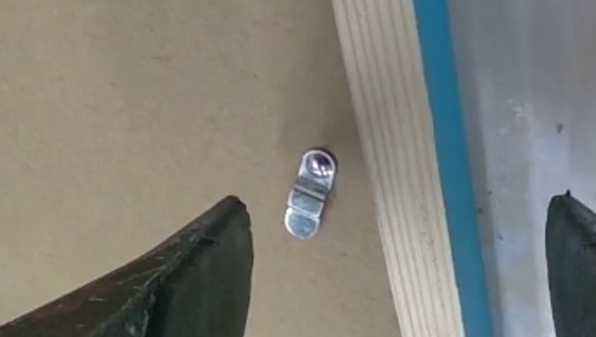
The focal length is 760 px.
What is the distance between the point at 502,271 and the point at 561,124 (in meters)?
0.043

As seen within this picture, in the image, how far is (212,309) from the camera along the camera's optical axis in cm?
12.0

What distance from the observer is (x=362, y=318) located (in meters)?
0.199

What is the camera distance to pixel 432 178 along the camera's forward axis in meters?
0.148

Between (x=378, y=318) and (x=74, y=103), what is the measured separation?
9.4cm

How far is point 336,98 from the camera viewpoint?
0.548 feet

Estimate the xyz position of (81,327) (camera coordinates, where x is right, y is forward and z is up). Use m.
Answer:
(-0.023, 0.089, -0.017)

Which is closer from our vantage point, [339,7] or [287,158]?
[339,7]

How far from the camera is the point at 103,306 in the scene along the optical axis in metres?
0.096

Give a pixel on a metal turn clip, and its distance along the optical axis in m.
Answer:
(310, 194), 0.181 m

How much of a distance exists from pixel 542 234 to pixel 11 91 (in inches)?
5.42

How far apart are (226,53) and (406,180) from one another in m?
0.051

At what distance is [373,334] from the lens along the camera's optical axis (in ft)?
0.658

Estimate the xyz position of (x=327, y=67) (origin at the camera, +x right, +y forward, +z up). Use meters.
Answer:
(0.007, 0.164, 0.022)

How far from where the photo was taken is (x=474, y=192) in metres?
0.166

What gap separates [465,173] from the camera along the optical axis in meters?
0.160

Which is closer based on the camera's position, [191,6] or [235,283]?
[235,283]
